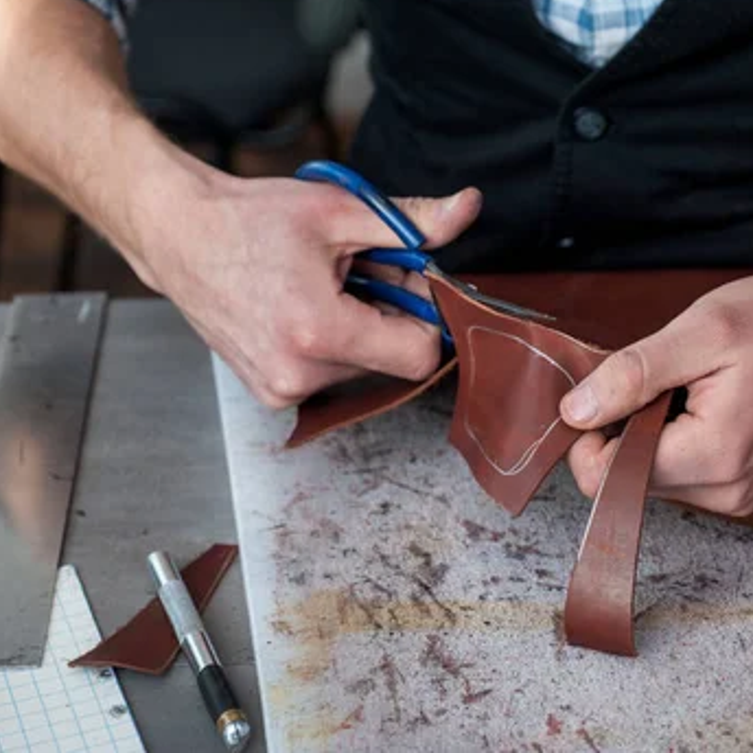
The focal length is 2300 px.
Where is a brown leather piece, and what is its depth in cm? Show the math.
Position in the image: (614, 541)
Edges: (592, 649), (664, 392)
Span in the image = sqrt((664 - 592)**2 + (649 - 392)**2) = 267 px
Physical span ~ 12.1 cm
Depth = focal length * physical span / span in the image = 2300 * 12.1 / 267 = 104.2 cm
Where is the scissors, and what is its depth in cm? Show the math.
Position in the image: (401, 255)
Edges: (303, 165), (552, 320)
Span in the image = sqrt((552 - 303)**2 + (320 - 165)**2) = 293 px
Physical span ~ 15.0 cm
Depth = focal length * physical span / span in the image = 2300 * 15.0 / 293 = 117.7 cm
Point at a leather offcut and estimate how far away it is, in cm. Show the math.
Position in the image: (154, 622)
Edges: (71, 666), (237, 548)
Span in the image = sqrt((237 - 71)**2 + (666 - 548)**2) = 204 px
Physical span ~ 9.4 cm
Depth = focal length * physical span / span in the image = 2300 * 9.4 / 204 = 106.0 cm
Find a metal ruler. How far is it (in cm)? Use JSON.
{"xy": [18, 491], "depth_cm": 115.4}
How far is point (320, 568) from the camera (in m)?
1.09
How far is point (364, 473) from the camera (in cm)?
116.7
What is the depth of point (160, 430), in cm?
122.2
